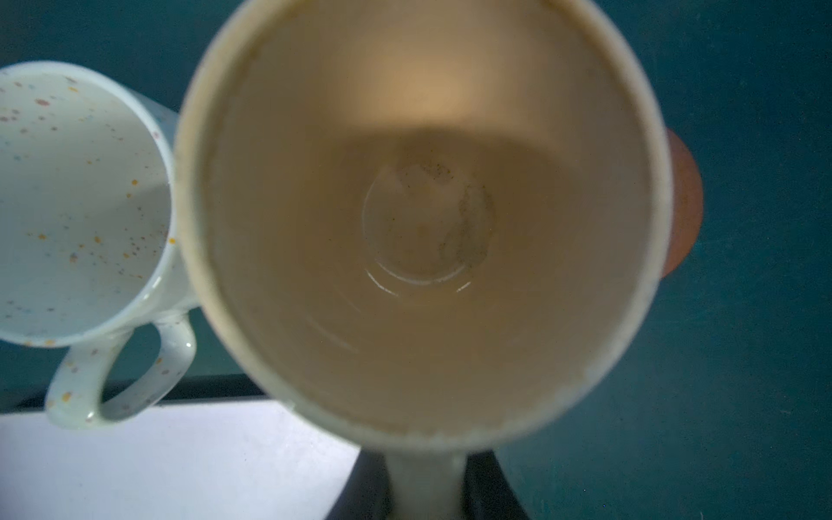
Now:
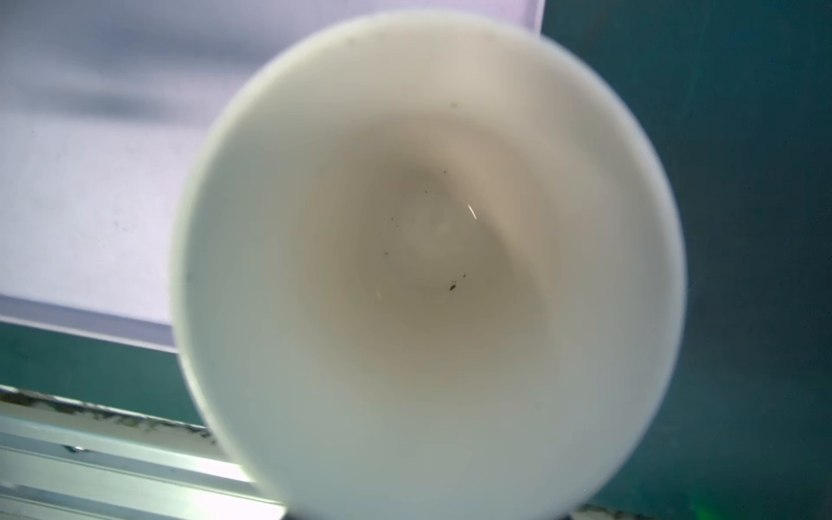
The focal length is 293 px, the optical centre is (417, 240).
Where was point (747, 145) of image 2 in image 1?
[597, 498]
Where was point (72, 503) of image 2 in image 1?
out of view
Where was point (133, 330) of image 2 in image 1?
out of view
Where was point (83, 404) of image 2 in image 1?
out of view
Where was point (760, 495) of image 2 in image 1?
out of view
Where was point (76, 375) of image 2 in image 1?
out of view
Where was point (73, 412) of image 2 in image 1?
out of view
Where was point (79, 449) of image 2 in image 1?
out of view
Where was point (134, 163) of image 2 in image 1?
out of view
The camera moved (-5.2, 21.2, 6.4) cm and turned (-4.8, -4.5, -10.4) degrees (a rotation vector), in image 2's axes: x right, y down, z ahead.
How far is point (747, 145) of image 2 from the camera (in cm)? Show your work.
Match in image 1: (597, 498)
Lens distortion: small, but non-square pixels can throw off triangulation
Depth ≈ 14.1 cm
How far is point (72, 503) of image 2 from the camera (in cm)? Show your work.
Match in image 1: out of view, so can't triangulate
Depth ≈ 17.7 cm
